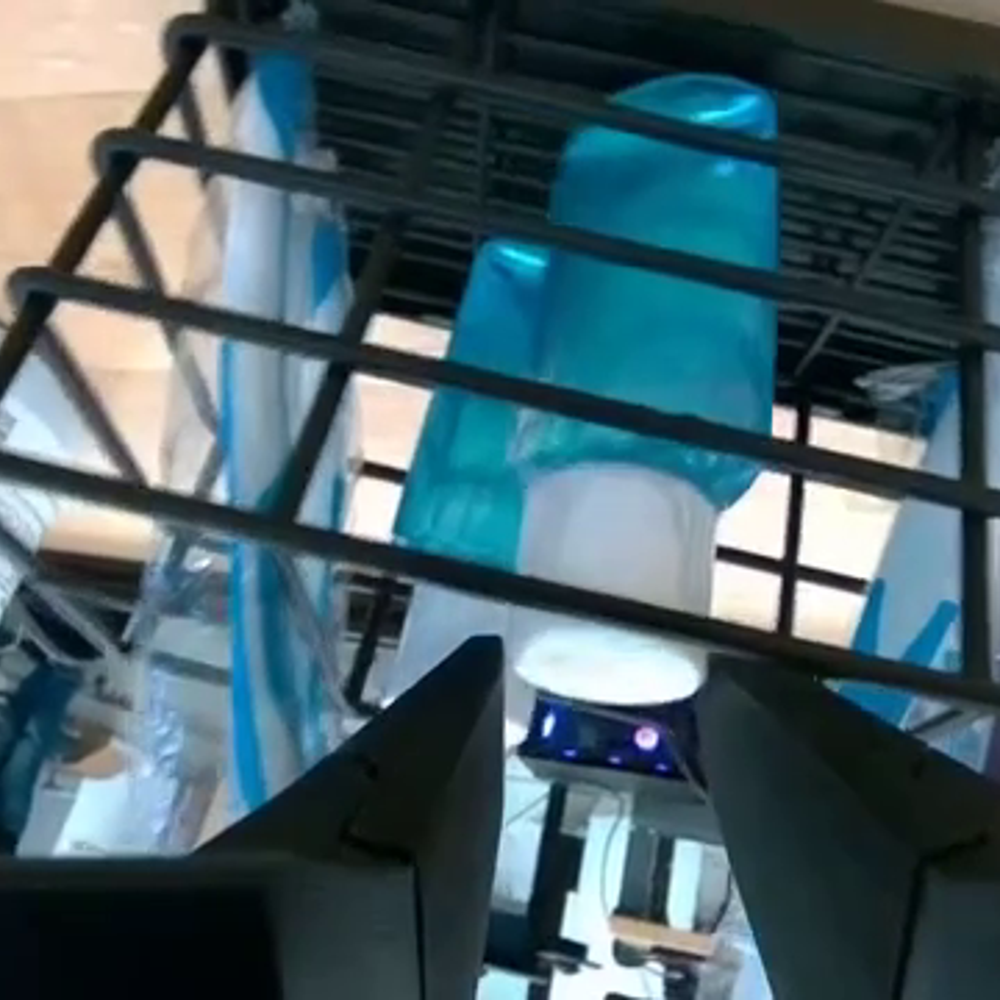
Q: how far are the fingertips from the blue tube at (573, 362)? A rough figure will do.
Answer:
4 centimeters.
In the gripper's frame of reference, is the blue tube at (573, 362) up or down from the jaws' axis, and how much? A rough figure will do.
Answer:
Up 3 centimeters.
